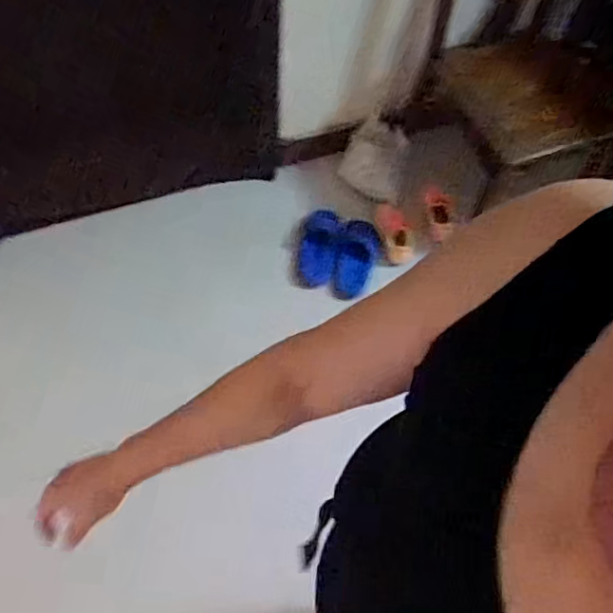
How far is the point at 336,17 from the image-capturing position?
1362 mm

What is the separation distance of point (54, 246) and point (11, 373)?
21.59 inches

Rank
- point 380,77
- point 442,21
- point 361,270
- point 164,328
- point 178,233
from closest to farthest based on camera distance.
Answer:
point 442,21 → point 380,77 → point 361,270 → point 178,233 → point 164,328

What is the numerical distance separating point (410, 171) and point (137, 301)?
1.130m

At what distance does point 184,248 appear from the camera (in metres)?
2.155

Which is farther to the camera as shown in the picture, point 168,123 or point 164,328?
point 164,328

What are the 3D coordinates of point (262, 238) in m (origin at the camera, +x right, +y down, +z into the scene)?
(-0.166, -0.256, 2.156)

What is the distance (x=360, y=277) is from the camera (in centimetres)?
187.4

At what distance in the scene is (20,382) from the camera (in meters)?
2.197

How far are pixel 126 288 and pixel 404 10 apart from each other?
136.2 centimetres

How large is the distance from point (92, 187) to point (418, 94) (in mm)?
1077

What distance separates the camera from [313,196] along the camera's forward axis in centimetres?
200.0

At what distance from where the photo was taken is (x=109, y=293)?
2.142 m

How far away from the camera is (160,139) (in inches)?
70.71

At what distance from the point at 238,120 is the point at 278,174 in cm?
26.6

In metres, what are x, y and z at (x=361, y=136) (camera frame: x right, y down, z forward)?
(0.192, -0.600, 2.014)

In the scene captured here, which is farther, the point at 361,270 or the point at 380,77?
the point at 361,270

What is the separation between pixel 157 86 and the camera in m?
1.582

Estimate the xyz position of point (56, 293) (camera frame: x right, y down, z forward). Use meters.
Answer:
(-0.893, -0.046, 2.041)

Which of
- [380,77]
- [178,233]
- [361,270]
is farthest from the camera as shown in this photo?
[178,233]

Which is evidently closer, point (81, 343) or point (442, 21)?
point (442, 21)

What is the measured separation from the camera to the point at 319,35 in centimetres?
139.7

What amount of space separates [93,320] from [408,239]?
47.62 inches
